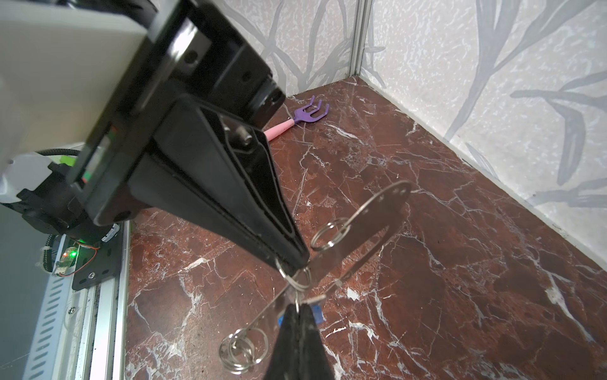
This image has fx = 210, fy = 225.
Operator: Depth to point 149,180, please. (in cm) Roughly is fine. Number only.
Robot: 9
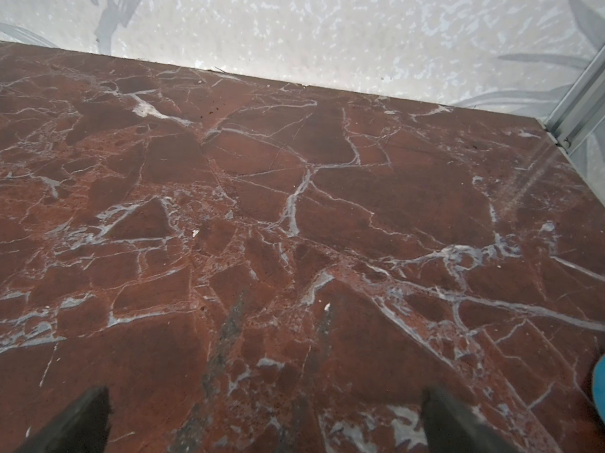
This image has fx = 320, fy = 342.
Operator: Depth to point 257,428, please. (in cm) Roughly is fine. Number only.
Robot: 15
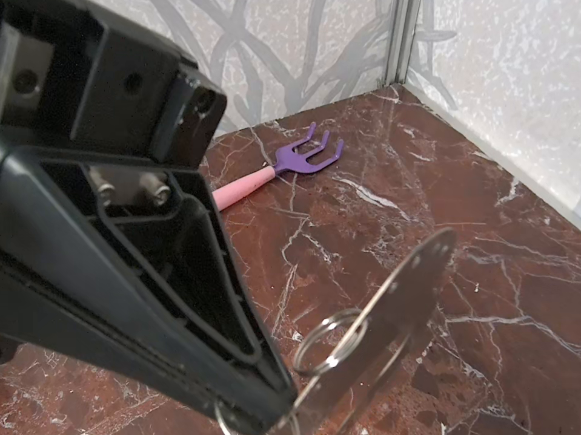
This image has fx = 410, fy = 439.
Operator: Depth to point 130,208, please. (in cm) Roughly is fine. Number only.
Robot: 12
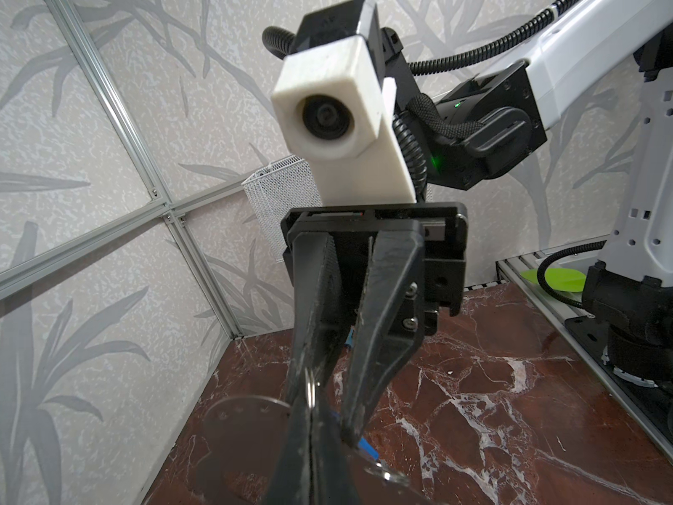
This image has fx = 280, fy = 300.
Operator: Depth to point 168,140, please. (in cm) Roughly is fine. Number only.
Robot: 64
